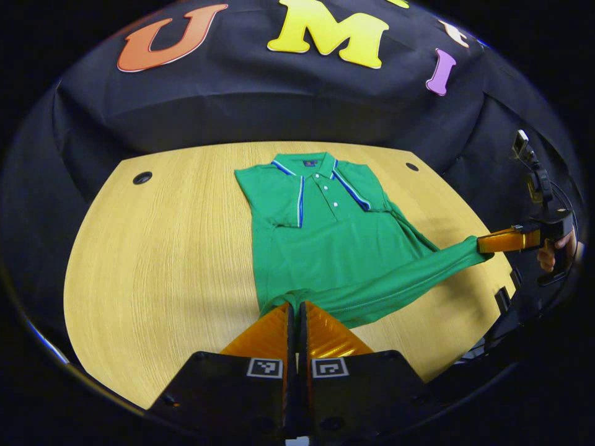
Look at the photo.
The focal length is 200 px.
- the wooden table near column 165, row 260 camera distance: 9 in.
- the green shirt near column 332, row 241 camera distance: 12 in.
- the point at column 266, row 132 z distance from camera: 20 in.
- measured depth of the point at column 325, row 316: 5 in.
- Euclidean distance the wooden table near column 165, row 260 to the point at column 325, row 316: 10 in.
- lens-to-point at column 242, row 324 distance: 8 in.
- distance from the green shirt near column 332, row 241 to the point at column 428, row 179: 20 in.
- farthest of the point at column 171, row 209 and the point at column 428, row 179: The point at column 428, row 179.
